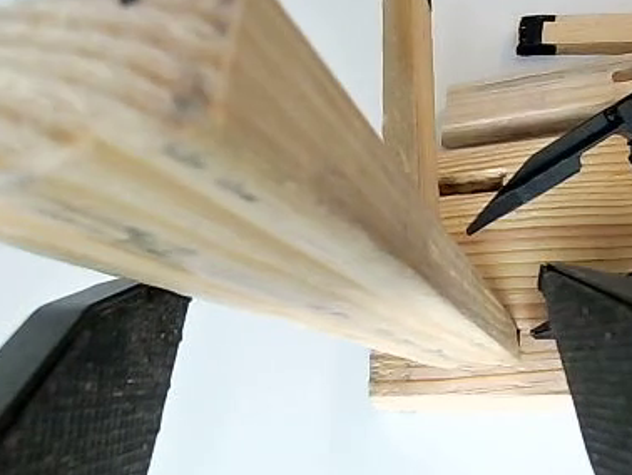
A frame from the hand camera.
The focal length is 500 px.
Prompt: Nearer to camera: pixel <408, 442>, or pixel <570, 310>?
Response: pixel <570, 310>

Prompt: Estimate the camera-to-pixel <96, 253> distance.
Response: ~7.1 cm

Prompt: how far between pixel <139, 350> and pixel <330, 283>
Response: ~3.2 cm

